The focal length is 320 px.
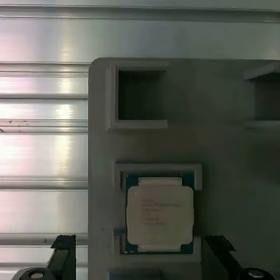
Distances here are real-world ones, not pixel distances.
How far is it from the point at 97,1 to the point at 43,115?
0.09 m

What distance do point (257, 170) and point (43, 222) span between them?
0.15m

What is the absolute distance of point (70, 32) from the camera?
216mm

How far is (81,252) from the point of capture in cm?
22.9

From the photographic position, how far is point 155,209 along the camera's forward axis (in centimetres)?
21.0

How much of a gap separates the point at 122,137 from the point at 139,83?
0.125 ft

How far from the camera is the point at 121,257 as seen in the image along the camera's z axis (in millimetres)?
213

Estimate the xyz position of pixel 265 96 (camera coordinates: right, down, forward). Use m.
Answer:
(0.087, -0.031, 0.225)

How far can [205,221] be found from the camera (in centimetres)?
22.9

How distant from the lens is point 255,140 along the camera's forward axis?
0.23 m

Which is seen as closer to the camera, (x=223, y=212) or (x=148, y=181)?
(x=148, y=181)

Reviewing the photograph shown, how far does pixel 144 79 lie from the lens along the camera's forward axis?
21.6 centimetres

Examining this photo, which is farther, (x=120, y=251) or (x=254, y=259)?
(x=254, y=259)

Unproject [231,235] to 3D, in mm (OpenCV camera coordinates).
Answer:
(64, 66, 232)

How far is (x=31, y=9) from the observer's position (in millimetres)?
213

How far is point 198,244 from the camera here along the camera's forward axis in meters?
0.22

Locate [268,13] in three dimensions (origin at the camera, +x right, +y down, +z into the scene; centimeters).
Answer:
(9.2, -9.1, 22.8)

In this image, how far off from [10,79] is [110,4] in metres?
0.09

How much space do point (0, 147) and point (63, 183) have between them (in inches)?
1.99

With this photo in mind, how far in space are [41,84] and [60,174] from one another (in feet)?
0.21
